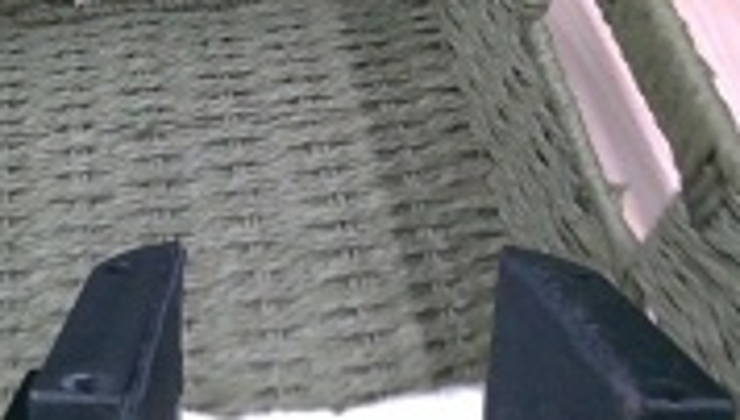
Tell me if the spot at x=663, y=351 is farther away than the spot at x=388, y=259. no
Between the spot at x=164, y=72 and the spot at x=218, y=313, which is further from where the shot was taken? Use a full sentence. From the camera's viewpoint, the farther of the spot at x=218, y=313 and the spot at x=164, y=72 is the spot at x=164, y=72.
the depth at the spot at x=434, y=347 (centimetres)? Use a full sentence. Looking through the camera, the spot at x=434, y=347 is about 28.0 cm away.
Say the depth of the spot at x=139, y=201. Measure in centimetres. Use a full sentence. The spot at x=139, y=201 has a depth from the camera of 29.3 cm.
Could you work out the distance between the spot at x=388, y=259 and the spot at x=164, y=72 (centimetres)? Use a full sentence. The 3D distance between the spot at x=388, y=259 and the spot at x=164, y=72 comes to 10.9 cm.
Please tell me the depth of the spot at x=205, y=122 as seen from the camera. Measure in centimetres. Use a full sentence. The estimated depth of the spot at x=205, y=122 from the camera is 31.6 cm.
